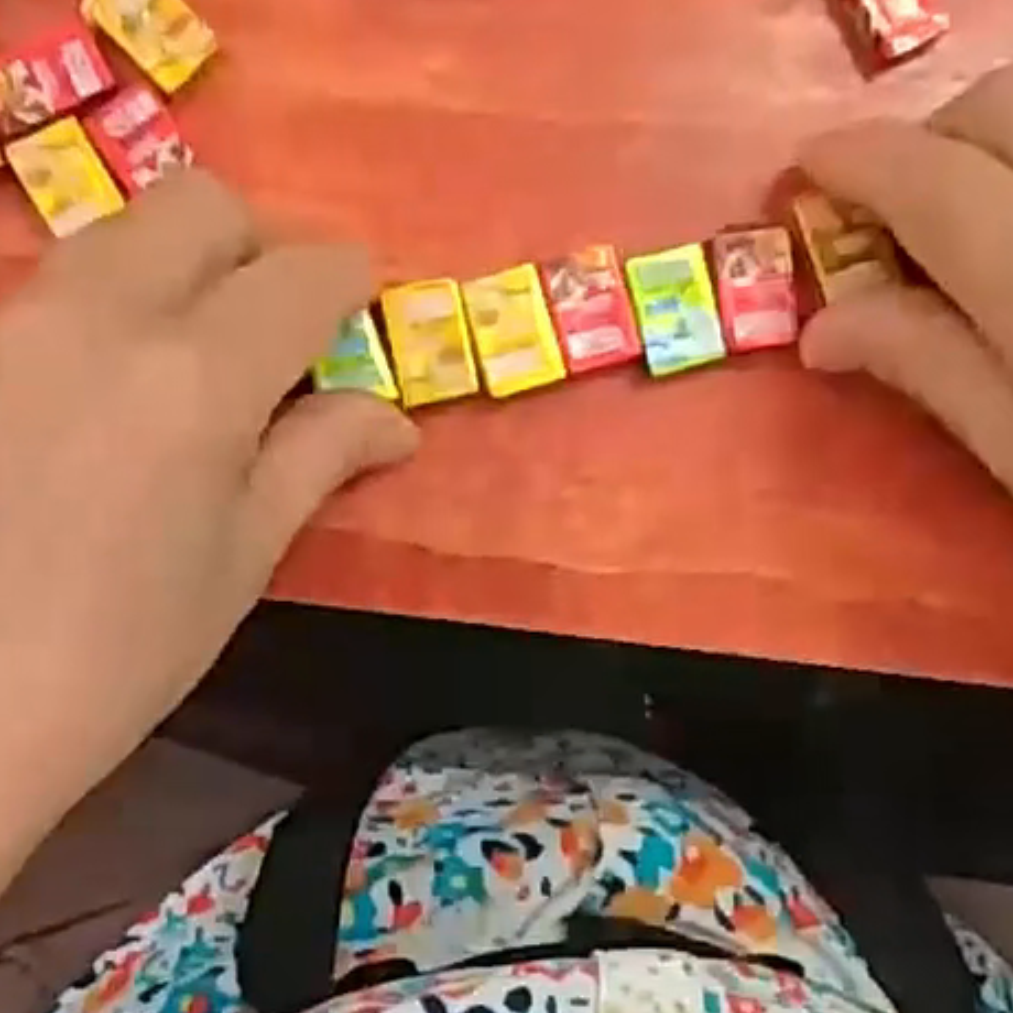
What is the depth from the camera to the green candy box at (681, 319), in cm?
29.5
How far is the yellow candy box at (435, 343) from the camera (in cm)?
29.8
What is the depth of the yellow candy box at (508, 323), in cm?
29.6
